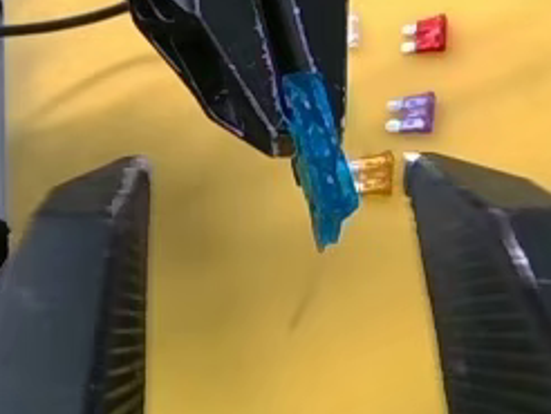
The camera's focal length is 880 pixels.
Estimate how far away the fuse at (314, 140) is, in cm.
10.8
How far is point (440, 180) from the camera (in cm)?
9.7
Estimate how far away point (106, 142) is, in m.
0.414
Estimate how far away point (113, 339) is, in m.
0.066
